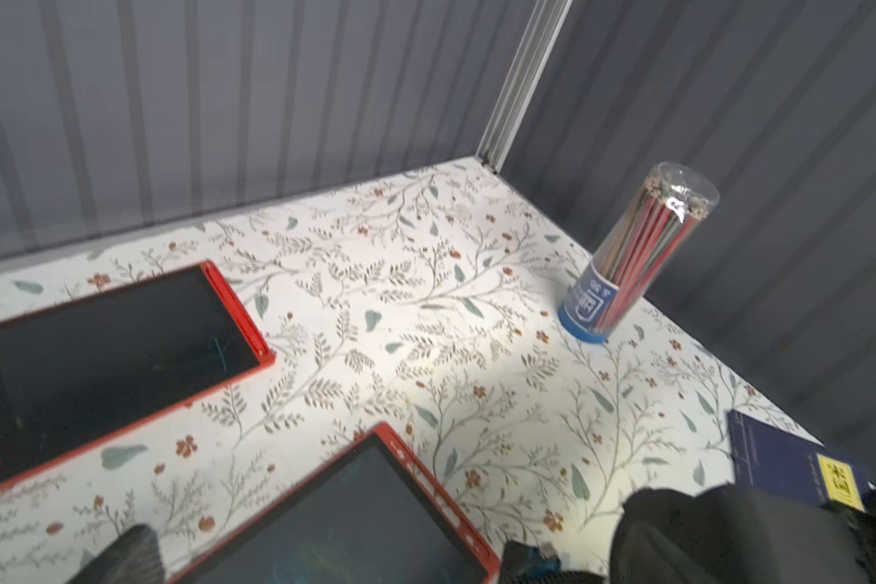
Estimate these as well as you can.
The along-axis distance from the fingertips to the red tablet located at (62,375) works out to 10 in.
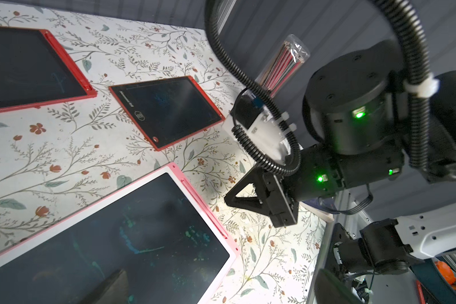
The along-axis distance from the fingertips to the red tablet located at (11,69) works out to 9 in.
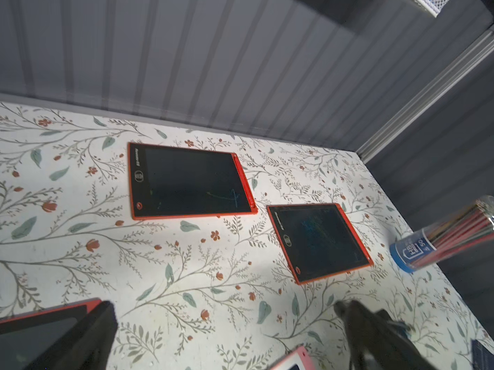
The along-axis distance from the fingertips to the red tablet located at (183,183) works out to 12 in.
